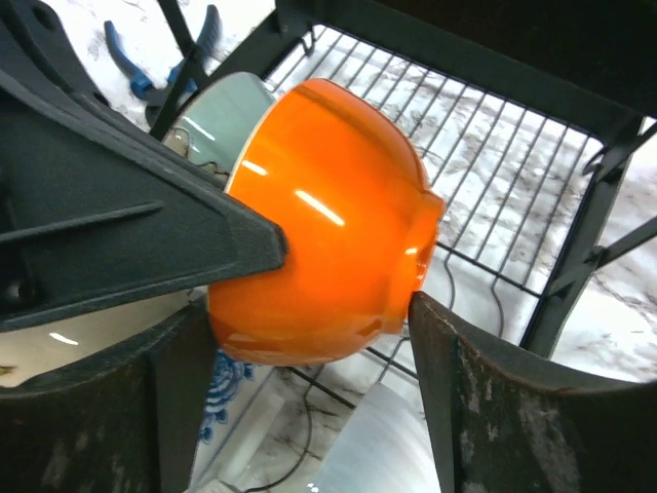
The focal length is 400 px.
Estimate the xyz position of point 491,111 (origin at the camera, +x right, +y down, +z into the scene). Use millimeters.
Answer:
(145, -125, 363)

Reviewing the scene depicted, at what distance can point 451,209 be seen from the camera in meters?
0.326

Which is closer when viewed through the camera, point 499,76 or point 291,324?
point 291,324

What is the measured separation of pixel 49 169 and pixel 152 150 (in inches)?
1.04

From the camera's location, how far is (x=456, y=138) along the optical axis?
35.2 centimetres

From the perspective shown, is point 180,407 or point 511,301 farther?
point 511,301

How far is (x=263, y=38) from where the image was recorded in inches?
12.86

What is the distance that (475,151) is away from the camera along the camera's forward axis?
0.347m

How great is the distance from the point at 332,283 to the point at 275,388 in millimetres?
182

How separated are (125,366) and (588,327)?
0.309 metres

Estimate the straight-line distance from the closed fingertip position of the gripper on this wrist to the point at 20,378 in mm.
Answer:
135

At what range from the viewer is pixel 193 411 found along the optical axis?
4.06 inches

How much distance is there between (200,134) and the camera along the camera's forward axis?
0.211m

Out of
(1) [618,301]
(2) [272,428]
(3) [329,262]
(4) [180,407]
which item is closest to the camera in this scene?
(4) [180,407]

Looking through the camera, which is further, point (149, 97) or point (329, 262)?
point (149, 97)

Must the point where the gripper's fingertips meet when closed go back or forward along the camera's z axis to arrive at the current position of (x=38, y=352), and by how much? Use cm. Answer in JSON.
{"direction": "forward", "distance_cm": 2.5}

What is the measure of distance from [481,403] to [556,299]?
0.225 m

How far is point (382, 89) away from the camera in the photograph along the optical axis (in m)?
0.375

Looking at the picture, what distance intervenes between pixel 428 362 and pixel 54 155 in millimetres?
112

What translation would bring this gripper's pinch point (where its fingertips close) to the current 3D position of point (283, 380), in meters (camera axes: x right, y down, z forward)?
(-0.027, 0.072, 0.130)

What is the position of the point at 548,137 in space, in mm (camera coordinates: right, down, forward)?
(191, -99, 351)

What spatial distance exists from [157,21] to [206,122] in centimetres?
29.3

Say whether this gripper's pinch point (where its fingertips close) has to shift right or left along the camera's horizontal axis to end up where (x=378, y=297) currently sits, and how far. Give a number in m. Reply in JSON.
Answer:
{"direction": "right", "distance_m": 0.021}

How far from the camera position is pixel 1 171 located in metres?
0.106

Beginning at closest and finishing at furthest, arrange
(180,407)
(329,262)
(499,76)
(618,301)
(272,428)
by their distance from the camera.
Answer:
(180,407), (329,262), (272,428), (618,301), (499,76)

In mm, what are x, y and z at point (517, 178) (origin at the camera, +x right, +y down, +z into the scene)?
(156, -60, 336)

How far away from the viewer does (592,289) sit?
0.980 ft
